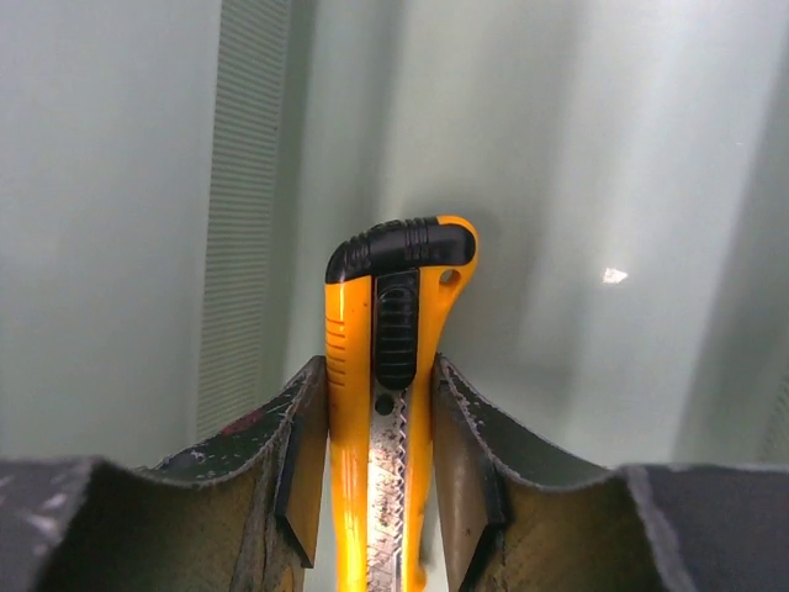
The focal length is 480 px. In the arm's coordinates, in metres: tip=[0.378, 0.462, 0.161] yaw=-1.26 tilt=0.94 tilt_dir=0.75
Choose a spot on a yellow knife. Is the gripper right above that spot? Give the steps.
Yellow knife: pixel (388, 358)
Where the gripper would land: (382, 365)
Error right in the picture ≈ 0.014 m
Error up in the picture ≈ 0.006 m
Picture right, in the arm's axes = (cos(yaw), sin(yaw)) = (cos(-1.26), sin(-1.26)) = (0.306, -0.952)
Picture up, in the arm's axes = (-sin(yaw), cos(yaw)) = (0.952, 0.306)
Move = error right × picture right + error up × picture up = 0.014 × (0.306, -0.952) + 0.006 × (0.952, 0.306) = (0.010, -0.011) m
New position = tip + move = (0.378, 0.462) + (0.010, -0.011) = (0.388, 0.451) m
Distance to move = √(0.010² + (-0.011)²) = 0.015 m
Lined up (within 0.02 m)? 0.015 < 0.02, so yes
